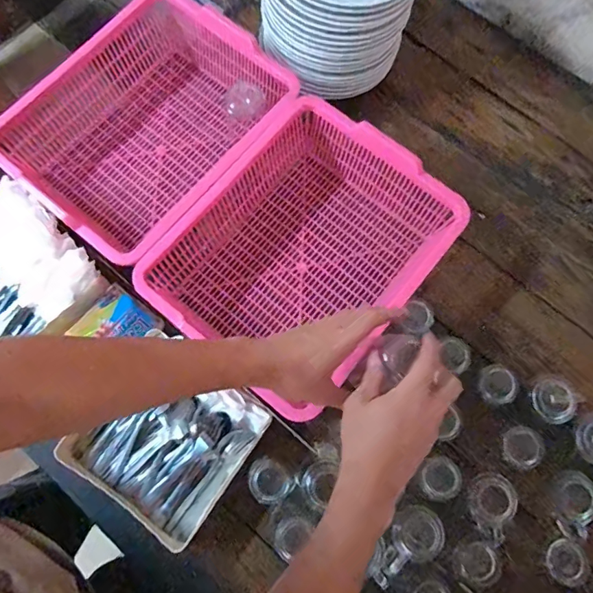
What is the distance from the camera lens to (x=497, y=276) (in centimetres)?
73.3

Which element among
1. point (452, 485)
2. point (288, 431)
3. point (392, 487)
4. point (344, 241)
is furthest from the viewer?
point (344, 241)

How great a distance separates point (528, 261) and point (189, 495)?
62.2cm

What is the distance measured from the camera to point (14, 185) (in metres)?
0.651

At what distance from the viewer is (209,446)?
60.1cm

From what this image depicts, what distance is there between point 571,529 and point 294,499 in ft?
1.202

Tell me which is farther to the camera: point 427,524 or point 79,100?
point 79,100

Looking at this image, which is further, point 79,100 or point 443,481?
point 79,100

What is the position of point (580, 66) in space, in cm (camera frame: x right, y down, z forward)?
(54.3, -43.7, 89.6)

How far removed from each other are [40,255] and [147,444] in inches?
11.68

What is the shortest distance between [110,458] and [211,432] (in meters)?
0.152

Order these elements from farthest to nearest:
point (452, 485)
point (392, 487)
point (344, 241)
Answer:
point (344, 241), point (452, 485), point (392, 487)

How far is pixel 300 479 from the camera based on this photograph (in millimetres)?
581

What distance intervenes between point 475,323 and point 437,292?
2.84 inches

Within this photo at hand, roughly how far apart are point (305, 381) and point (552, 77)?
849 millimetres

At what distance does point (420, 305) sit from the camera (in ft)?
2.021

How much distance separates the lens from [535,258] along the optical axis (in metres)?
0.751

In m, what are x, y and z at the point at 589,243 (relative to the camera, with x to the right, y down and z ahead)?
(0.478, -0.085, 0.762)

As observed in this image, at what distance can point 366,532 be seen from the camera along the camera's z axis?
1.286 feet

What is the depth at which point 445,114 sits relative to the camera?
0.803 metres

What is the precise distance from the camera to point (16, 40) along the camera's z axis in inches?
65.28

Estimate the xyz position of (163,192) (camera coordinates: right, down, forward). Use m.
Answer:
(-0.220, -0.171, 0.762)
